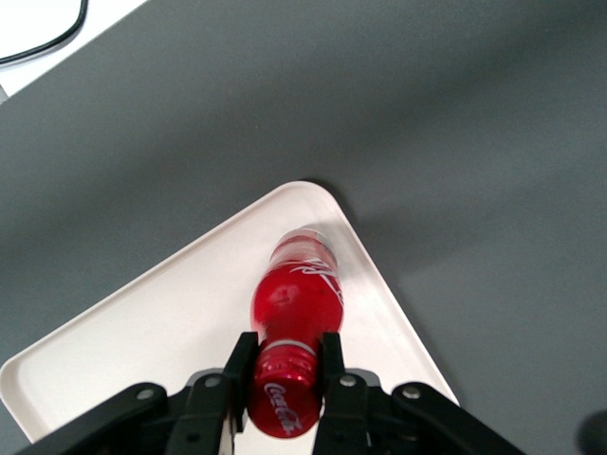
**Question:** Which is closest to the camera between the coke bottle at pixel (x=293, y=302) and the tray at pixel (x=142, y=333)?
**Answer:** Pretty sure it's the coke bottle.

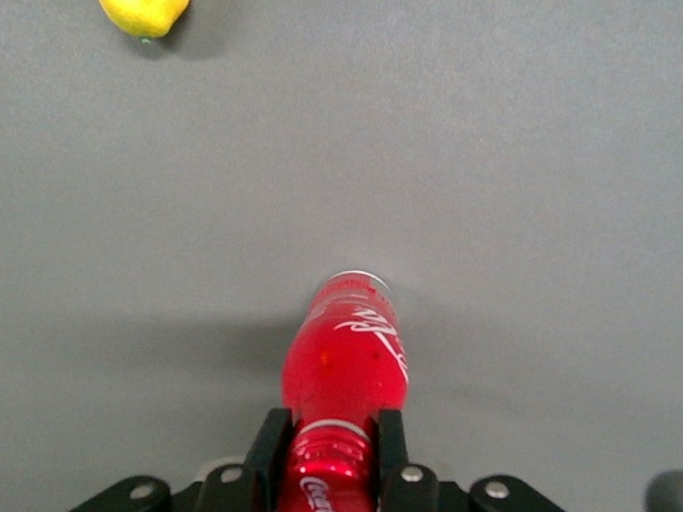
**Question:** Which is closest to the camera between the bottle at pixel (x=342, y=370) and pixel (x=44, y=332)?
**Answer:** Pretty sure it's the bottle at pixel (x=342, y=370).

